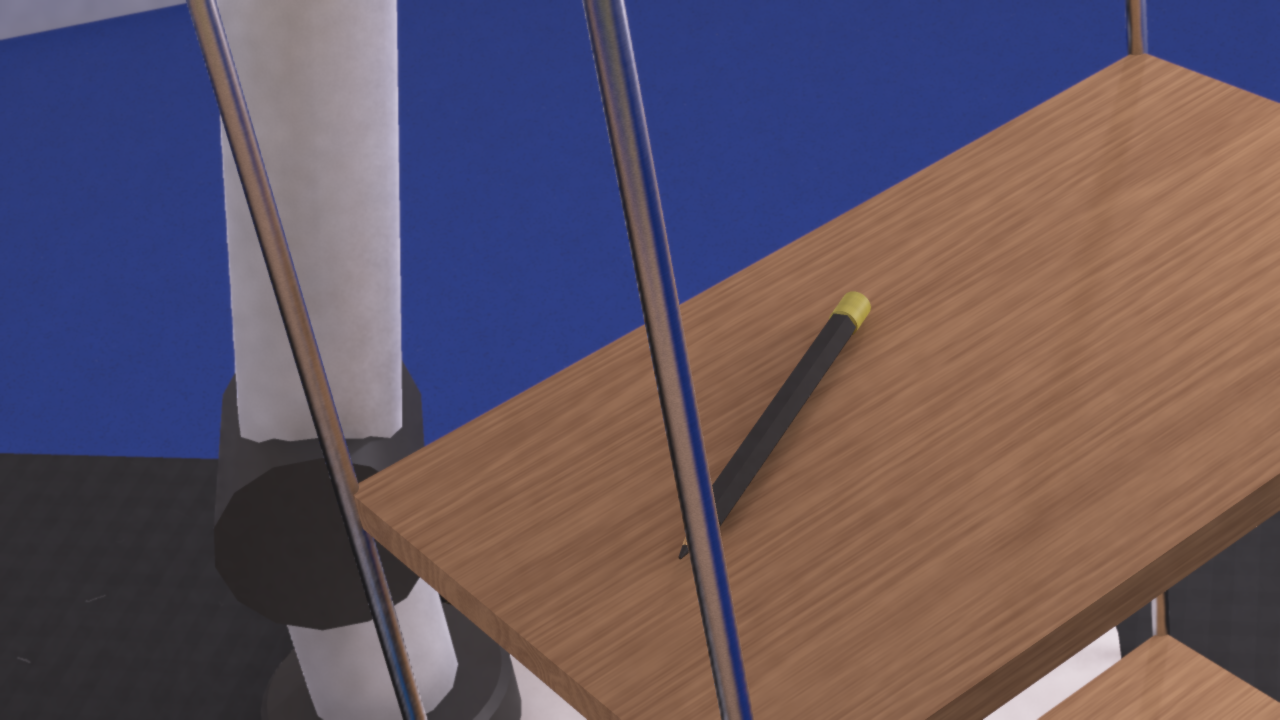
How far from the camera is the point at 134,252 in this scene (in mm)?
3129

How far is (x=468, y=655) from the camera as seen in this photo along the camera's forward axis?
1113 mm

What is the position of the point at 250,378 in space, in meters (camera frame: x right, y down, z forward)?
(-0.168, 0.008, 0.977)

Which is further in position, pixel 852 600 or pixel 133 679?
pixel 133 679

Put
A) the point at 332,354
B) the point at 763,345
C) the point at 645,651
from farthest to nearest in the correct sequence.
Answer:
the point at 332,354
the point at 763,345
the point at 645,651

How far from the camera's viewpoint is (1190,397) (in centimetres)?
71.5

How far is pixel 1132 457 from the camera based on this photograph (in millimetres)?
696

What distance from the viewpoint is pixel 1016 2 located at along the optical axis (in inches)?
130.58

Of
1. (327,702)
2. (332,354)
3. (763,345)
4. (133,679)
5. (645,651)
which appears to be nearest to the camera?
(645,651)

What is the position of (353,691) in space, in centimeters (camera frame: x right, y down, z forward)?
(-13.5, 15.6, 106.4)

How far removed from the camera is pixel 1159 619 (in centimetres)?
107.0

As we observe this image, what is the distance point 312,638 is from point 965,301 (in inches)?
16.01

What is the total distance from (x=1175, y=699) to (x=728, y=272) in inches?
71.94

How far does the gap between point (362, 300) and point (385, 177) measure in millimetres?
55

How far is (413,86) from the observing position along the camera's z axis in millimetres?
3408

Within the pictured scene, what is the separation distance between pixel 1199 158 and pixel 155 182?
2.627 m

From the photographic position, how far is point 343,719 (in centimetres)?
107.8

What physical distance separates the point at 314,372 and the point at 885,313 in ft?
0.655

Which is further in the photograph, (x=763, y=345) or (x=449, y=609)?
(x=449, y=609)

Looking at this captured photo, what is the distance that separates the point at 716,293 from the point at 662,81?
8.244ft

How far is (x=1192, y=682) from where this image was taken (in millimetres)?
1047

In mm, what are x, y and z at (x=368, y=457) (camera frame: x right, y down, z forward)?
(-117, 42, 979)

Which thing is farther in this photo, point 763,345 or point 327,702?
point 327,702
